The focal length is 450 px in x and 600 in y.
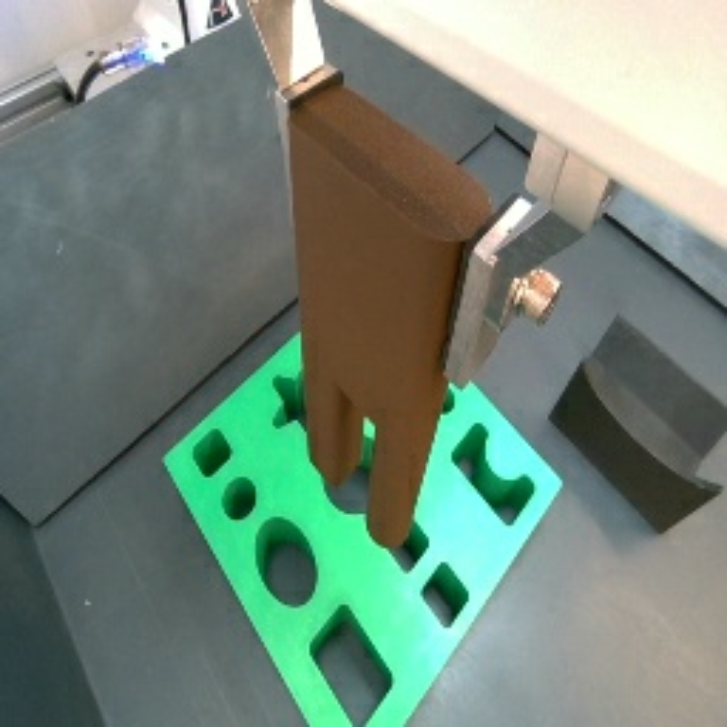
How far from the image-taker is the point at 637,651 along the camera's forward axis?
1.167ft

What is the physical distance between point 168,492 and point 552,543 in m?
0.347

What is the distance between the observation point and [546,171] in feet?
0.312

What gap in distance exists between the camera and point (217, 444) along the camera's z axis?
0.390 meters

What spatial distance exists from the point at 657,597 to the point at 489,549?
163mm

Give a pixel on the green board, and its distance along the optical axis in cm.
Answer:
(285, 498), 35.3 cm

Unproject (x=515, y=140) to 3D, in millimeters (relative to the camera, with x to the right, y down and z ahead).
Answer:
(230, -243, 633)

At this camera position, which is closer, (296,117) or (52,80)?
(296,117)

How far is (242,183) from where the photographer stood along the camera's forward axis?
445 mm

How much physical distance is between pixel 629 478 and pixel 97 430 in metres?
0.480

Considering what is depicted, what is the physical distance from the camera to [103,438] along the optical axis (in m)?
0.407

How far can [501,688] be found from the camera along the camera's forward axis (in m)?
0.344

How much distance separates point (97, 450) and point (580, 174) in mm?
433

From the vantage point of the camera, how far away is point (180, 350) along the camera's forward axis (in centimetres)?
43.6

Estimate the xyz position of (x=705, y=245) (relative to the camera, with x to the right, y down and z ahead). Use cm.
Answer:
(42.7, -11.1, 53.7)

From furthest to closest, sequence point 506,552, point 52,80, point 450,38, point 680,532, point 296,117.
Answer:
point 52,80 > point 680,532 > point 506,552 > point 296,117 > point 450,38

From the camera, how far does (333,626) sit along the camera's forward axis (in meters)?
0.340

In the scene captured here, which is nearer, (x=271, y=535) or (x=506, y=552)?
(x=506, y=552)
